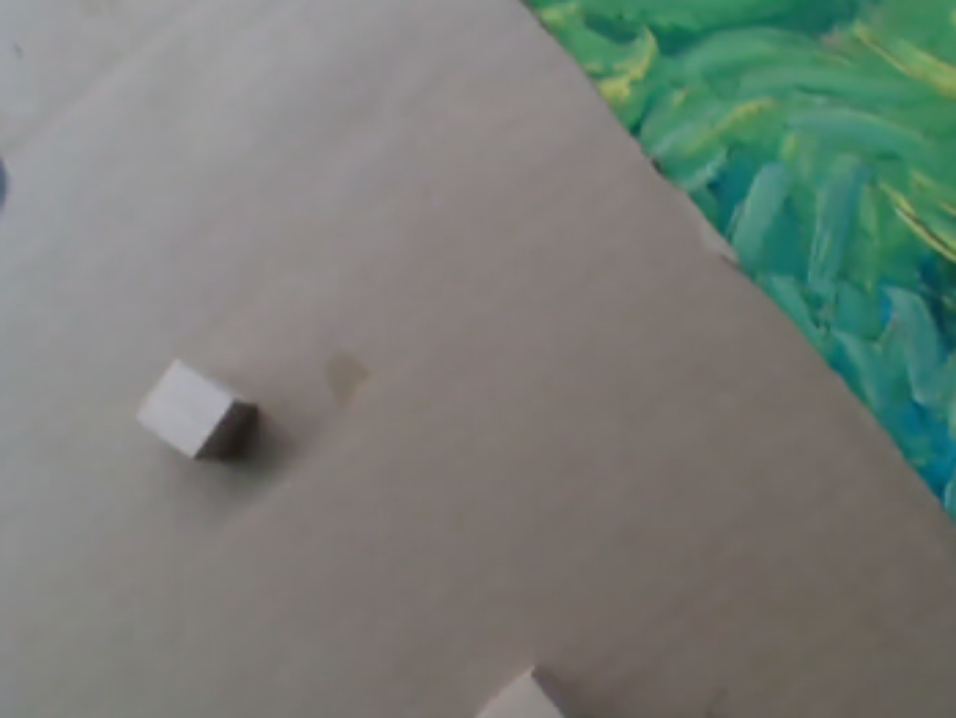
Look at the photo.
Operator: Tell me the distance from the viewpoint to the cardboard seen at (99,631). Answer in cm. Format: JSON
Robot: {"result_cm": 34.9}
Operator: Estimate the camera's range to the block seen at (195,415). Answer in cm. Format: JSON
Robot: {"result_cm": 32.9}
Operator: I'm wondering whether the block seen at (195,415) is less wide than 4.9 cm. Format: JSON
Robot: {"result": true}
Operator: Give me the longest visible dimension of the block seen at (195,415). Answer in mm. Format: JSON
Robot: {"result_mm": 29}
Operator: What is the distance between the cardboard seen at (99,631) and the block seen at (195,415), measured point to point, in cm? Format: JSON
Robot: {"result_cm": 7.2}
